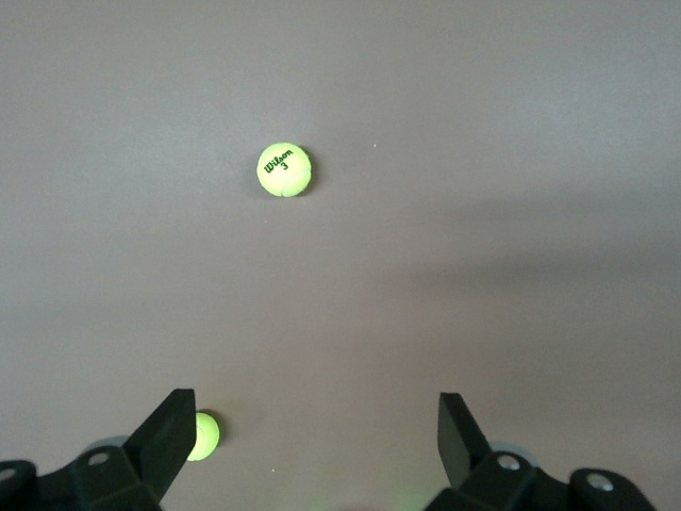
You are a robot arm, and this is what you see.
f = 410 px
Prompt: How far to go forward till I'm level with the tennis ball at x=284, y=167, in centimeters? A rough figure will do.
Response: 35 centimeters

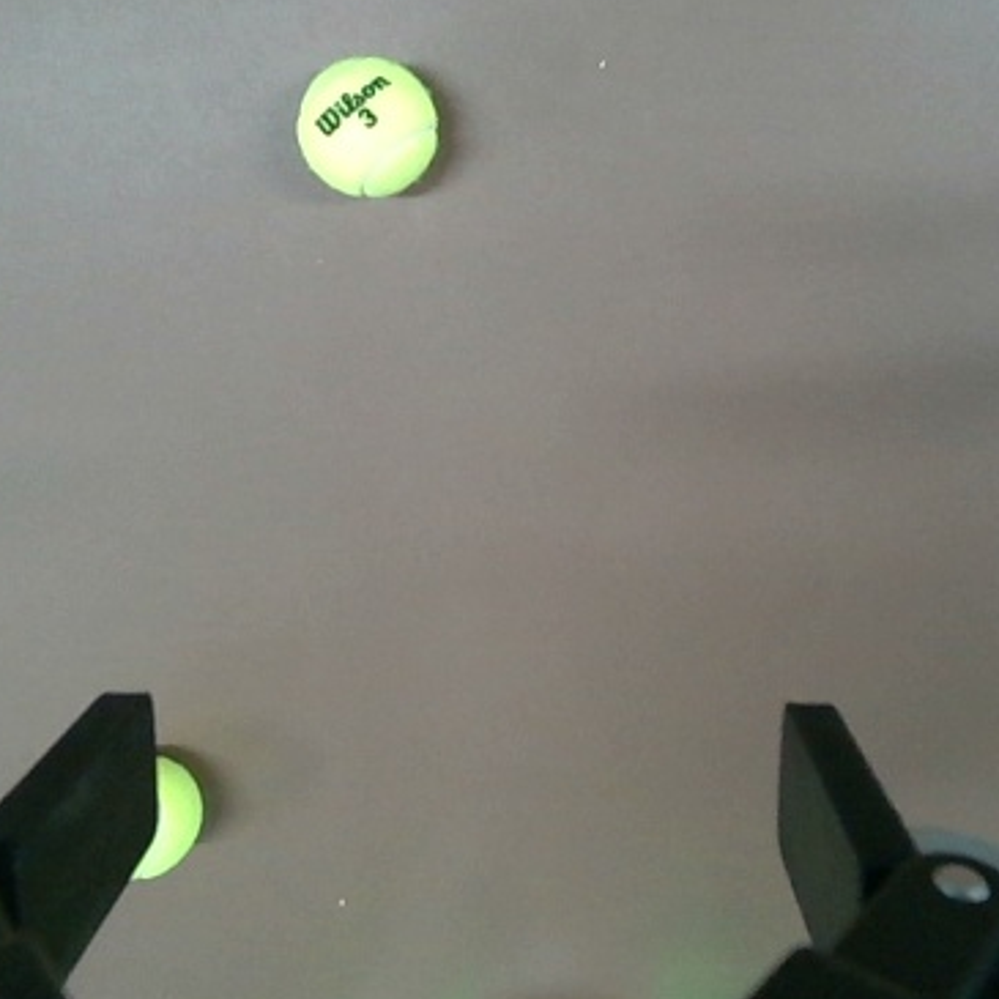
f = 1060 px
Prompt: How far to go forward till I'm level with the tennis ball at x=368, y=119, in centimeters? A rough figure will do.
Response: 35 centimeters

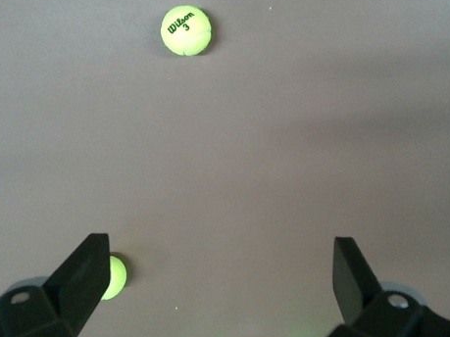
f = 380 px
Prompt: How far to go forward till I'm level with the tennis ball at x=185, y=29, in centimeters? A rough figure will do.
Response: 35 centimeters

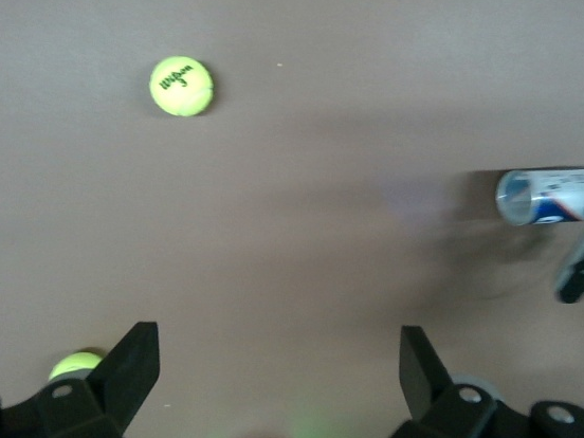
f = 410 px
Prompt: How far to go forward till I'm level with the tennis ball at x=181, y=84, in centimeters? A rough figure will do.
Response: 30 centimeters

